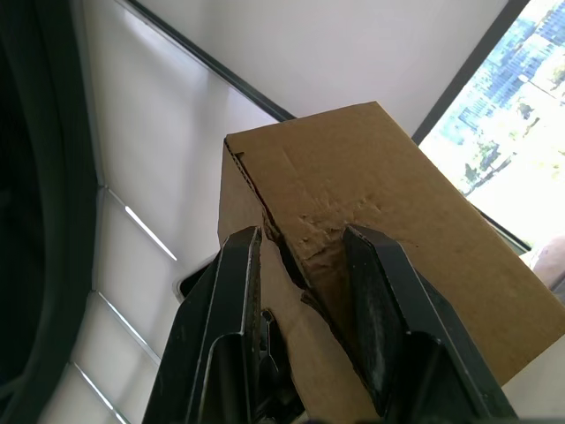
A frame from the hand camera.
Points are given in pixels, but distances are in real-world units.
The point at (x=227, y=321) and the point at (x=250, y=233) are 3 cm apart.
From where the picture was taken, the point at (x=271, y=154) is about 12 cm away.
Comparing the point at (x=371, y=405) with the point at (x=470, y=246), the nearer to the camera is the point at (x=371, y=405).
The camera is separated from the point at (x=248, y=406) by 6 cm.
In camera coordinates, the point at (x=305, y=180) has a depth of 11 cm.
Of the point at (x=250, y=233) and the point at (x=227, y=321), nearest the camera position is the point at (x=227, y=321).
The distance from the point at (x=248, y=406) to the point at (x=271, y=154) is 8 cm.
